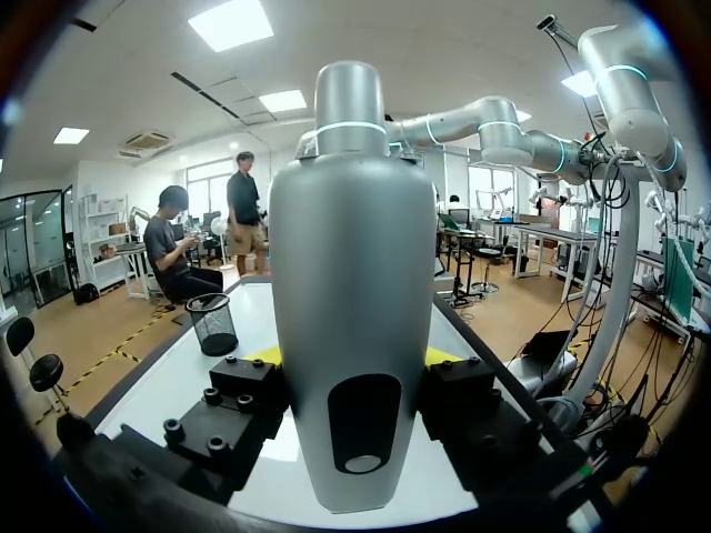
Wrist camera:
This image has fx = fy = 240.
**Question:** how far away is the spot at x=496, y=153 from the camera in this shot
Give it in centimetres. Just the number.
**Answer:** 46

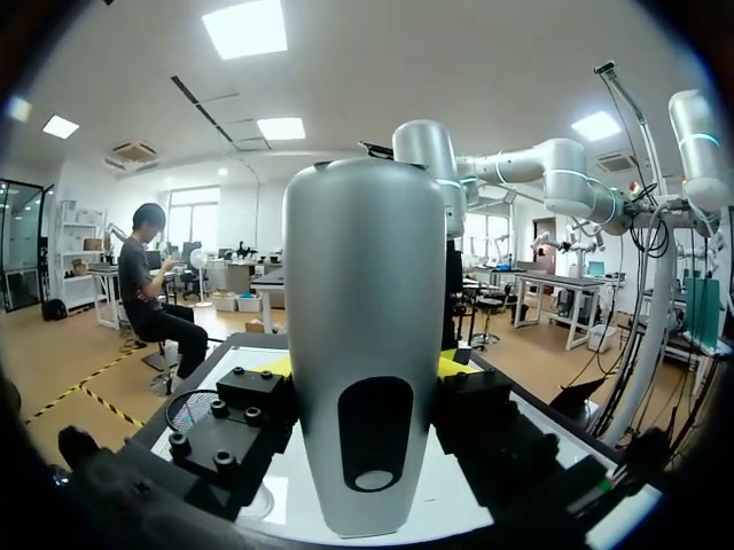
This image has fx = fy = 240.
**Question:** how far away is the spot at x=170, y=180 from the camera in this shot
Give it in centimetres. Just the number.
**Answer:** 369

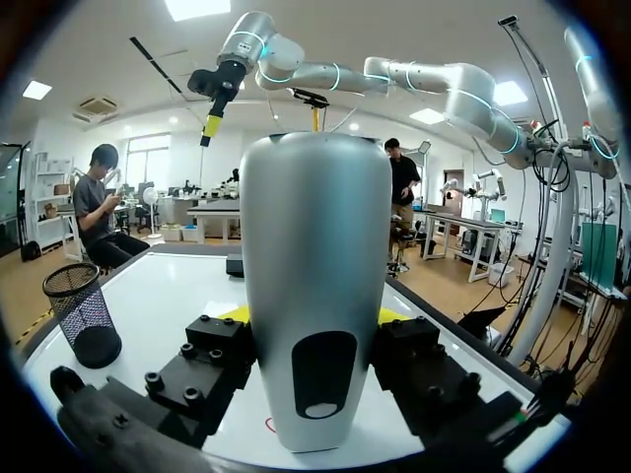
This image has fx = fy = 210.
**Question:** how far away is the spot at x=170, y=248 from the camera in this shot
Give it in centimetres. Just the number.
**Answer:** 51

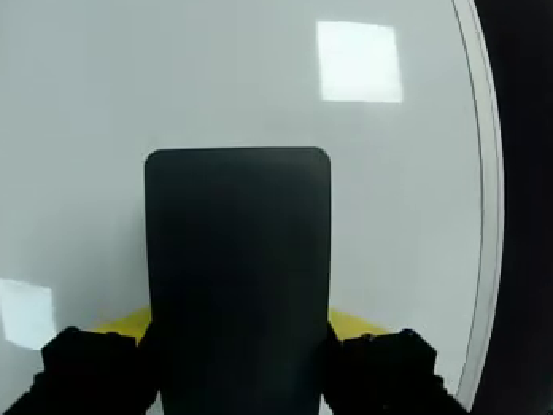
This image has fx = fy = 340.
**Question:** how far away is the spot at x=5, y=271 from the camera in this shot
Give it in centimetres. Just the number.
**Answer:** 14

